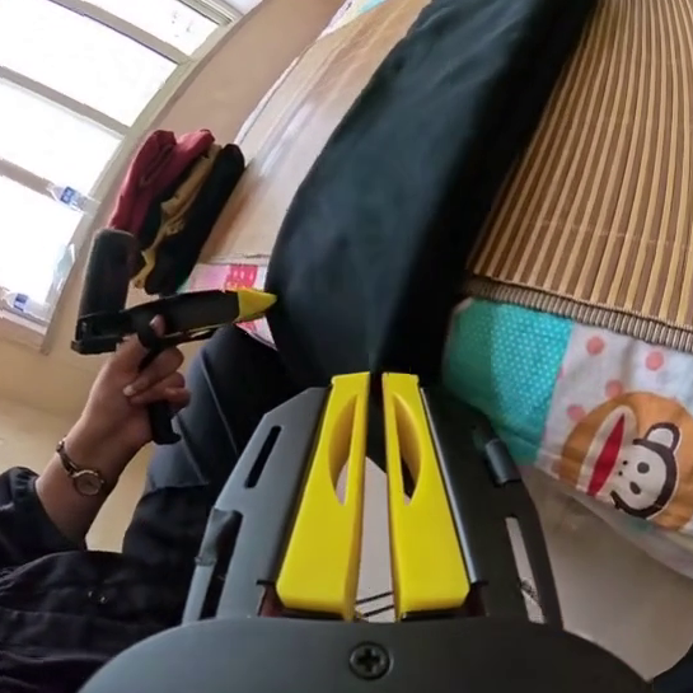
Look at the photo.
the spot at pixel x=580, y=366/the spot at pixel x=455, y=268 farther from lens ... spot at pixel x=455, y=268
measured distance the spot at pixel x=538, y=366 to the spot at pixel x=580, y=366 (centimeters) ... 2.0
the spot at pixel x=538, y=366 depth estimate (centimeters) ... 15.0
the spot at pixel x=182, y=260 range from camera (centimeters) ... 66.0
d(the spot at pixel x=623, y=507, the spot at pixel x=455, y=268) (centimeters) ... 15.0
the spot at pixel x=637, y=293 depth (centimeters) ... 12.3
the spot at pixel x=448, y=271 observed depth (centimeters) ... 18.8
